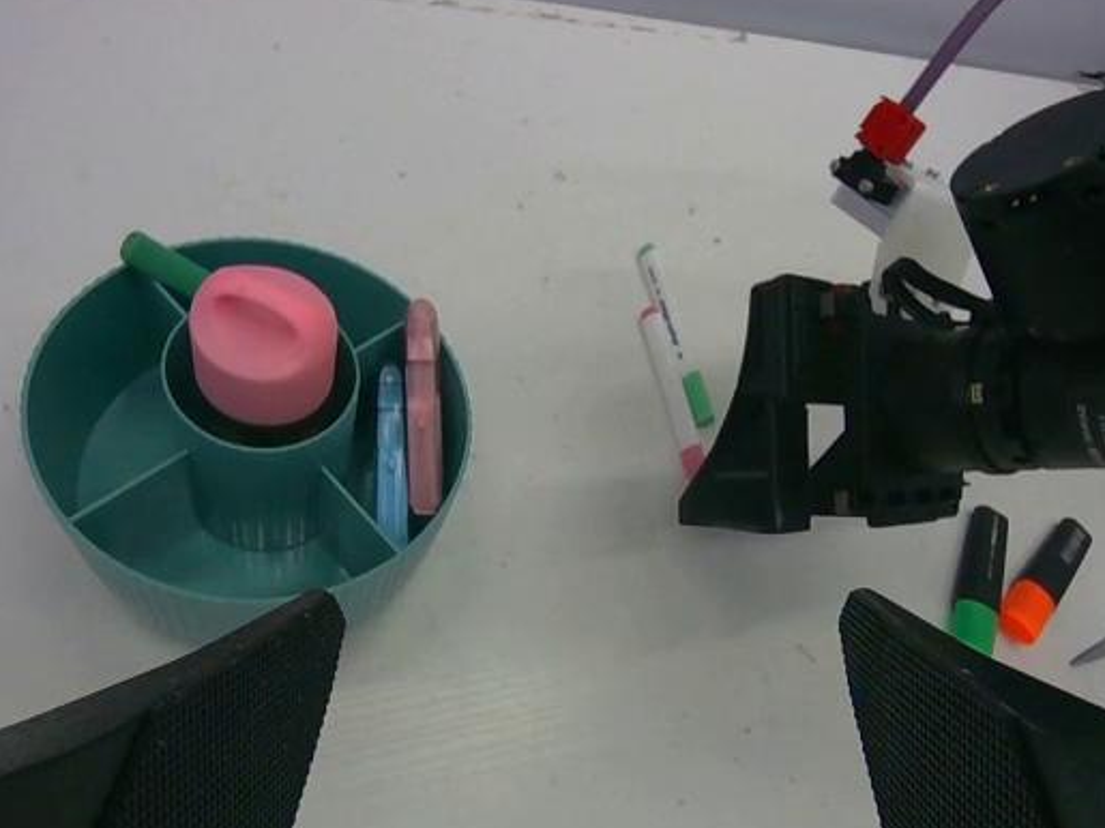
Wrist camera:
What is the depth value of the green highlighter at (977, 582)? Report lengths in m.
0.482 metres
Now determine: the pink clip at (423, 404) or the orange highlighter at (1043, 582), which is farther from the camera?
the orange highlighter
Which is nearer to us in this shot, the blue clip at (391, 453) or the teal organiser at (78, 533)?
the teal organiser
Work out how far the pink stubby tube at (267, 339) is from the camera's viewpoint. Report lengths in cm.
24.2 centimetres
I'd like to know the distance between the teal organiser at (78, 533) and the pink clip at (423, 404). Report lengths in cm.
12.2 centimetres
